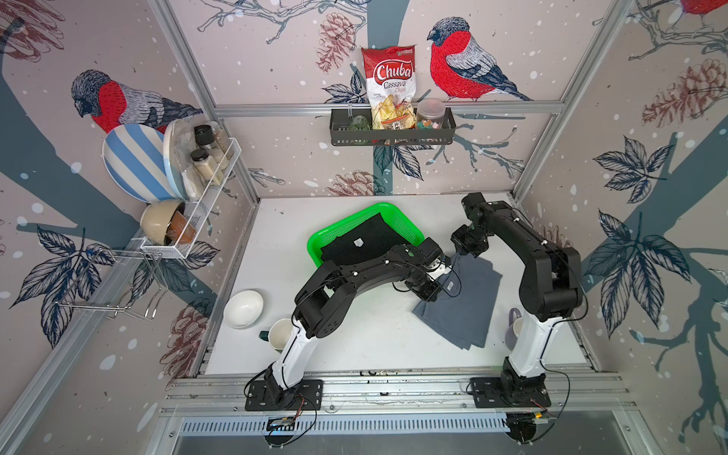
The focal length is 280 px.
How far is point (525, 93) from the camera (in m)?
0.942
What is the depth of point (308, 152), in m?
1.123
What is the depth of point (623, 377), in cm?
77.4
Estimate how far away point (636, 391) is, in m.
0.750
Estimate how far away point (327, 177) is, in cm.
121.1
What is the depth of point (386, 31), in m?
0.807
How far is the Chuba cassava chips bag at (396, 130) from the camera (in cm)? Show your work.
Real size ≈ 14.3 cm
Opposite edges: (374, 130), (417, 129)
Apparent size = √((417 - 374)² + (130 - 129)²) = 43 px
Depth = focal length × real size / apparent size = 280 × 14.3 / 43 = 93.1 cm
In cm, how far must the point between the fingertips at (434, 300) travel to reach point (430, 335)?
10.7
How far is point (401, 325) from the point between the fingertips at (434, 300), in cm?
13.1
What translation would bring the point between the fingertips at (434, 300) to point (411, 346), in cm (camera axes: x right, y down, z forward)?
-7.6, 12.8, -4.0
